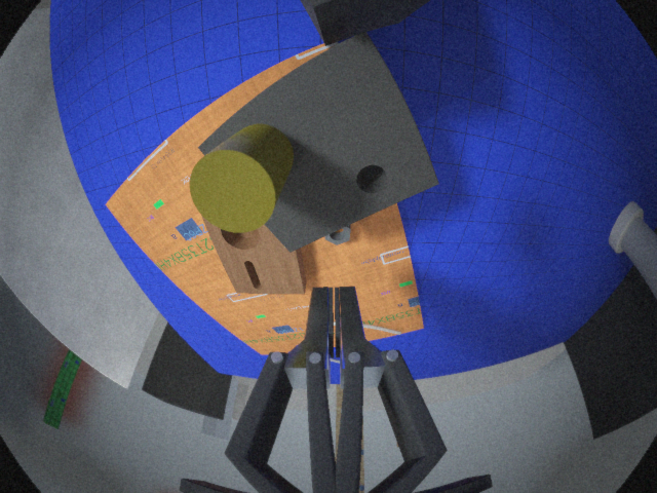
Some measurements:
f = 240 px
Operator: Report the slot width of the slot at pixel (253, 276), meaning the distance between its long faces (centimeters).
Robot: 0.8 centimeters
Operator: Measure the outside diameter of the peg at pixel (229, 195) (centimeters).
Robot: 2.6 centimeters
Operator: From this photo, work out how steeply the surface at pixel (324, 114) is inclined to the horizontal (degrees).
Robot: 0 deg
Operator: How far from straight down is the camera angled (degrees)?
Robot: 41 deg
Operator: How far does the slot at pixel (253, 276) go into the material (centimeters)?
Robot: 1.3 centimeters
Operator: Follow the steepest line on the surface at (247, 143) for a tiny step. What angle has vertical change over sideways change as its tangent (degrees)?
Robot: 90 deg
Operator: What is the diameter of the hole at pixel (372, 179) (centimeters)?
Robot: 1.2 centimeters
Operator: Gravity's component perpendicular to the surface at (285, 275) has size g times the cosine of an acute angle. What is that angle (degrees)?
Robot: 0 deg
